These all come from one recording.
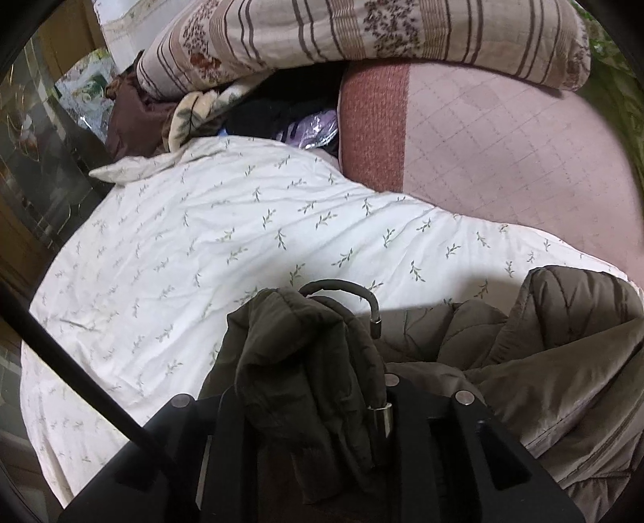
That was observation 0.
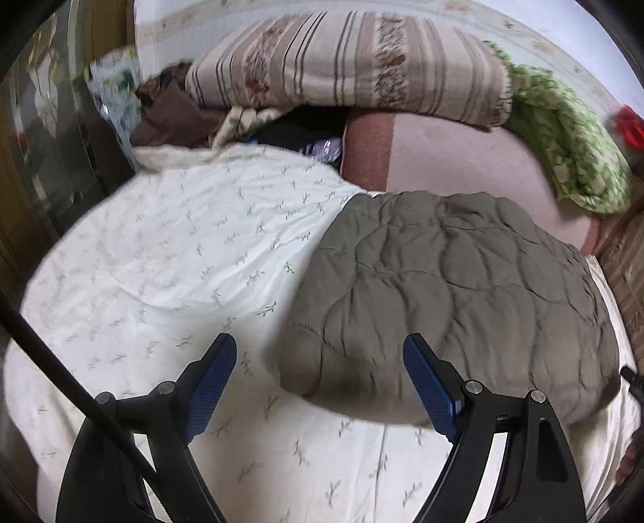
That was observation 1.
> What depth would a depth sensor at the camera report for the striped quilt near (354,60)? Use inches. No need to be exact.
14
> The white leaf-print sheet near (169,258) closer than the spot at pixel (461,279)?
Nope.
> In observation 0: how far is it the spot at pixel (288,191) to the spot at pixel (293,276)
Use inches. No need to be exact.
5
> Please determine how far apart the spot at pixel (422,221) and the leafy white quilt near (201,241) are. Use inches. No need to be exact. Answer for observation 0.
11
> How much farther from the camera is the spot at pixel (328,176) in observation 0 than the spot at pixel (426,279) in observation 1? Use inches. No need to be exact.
5
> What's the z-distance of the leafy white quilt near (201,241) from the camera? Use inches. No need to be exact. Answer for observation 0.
11
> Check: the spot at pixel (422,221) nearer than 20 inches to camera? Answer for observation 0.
Yep.
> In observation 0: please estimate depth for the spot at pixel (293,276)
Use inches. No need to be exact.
10
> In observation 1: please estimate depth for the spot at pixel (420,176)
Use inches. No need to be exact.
18
